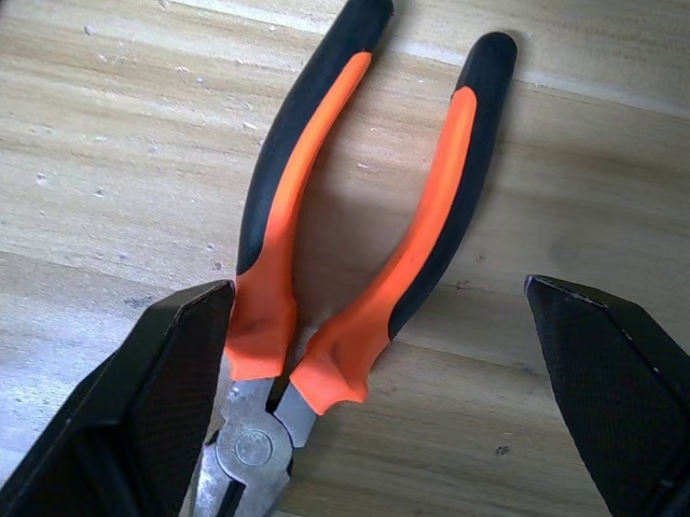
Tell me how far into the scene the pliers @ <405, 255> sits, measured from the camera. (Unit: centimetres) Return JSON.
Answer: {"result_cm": 10}
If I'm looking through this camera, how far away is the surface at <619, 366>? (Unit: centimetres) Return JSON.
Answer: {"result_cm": 7}
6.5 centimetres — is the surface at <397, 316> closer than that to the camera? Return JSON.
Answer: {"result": false}
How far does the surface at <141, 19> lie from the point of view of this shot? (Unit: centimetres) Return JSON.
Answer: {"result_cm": 12}
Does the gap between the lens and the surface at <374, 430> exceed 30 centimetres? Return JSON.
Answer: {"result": false}
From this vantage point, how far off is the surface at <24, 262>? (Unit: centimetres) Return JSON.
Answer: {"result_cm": 12}
